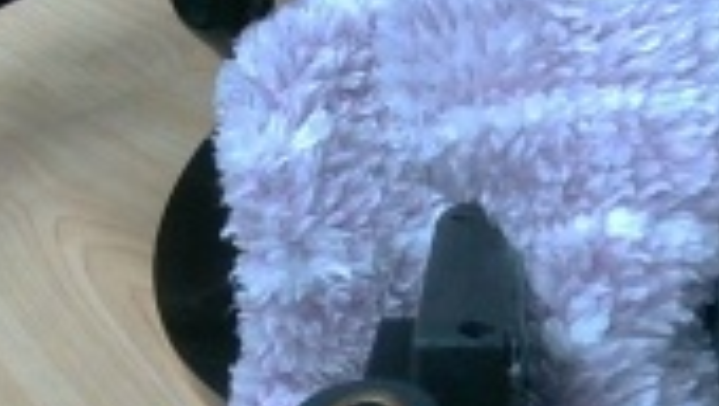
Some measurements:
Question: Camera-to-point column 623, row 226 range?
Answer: 9.0 cm.

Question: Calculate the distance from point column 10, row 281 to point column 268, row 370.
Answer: 26.3 cm.

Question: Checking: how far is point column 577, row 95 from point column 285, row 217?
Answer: 3.9 cm.

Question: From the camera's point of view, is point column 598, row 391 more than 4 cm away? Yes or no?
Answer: Yes.

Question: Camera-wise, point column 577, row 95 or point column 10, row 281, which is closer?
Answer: Point column 577, row 95.

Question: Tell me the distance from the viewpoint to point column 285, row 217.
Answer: 11.6 cm.

